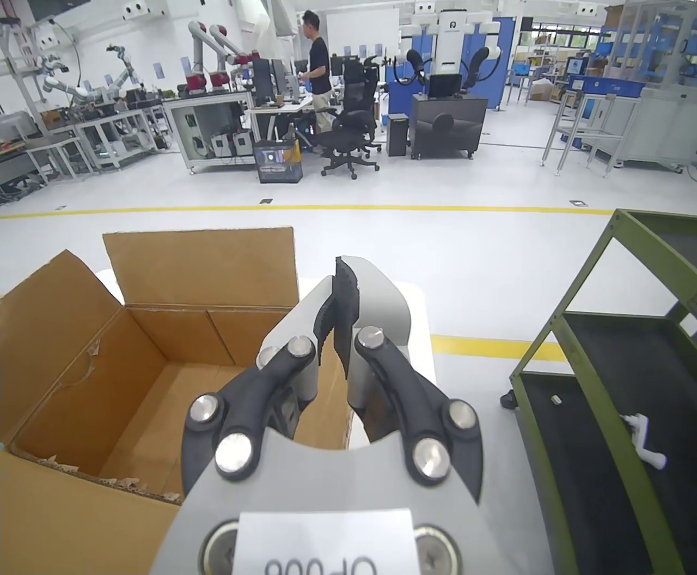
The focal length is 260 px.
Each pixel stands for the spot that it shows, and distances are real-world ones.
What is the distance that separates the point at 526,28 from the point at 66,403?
8.300 meters

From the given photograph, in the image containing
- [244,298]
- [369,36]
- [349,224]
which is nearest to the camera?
[244,298]

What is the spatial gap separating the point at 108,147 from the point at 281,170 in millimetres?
3030

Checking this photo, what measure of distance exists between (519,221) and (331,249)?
1.583 metres

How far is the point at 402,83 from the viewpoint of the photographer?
3.260 metres

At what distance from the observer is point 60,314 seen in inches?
13.02

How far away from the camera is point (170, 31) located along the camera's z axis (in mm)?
4364

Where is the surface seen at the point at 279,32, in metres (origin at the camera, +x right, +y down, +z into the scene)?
(-0.871, -4.017, 4.006)

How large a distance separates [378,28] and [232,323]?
600.8cm

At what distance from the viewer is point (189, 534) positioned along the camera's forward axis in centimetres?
4.6

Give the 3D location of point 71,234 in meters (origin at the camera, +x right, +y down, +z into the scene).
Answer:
(-2.535, -0.441, 2.438)

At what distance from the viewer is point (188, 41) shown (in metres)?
4.433

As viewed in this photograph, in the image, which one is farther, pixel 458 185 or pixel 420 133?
pixel 420 133

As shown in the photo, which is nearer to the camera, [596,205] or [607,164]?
[596,205]

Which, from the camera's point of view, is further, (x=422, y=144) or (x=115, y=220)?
(x=422, y=144)

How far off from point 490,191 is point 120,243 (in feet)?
9.705

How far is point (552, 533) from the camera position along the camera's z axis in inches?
24.60

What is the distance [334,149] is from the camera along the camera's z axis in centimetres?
306.2

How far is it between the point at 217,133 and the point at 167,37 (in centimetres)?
313.2

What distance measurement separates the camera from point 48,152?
3547mm

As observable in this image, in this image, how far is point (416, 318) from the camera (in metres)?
0.559

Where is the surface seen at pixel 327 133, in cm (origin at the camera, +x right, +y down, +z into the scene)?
(-7.8, -171.0, 300.1)

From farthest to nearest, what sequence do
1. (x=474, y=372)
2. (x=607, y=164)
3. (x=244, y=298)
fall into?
1. (x=607, y=164)
2. (x=474, y=372)
3. (x=244, y=298)
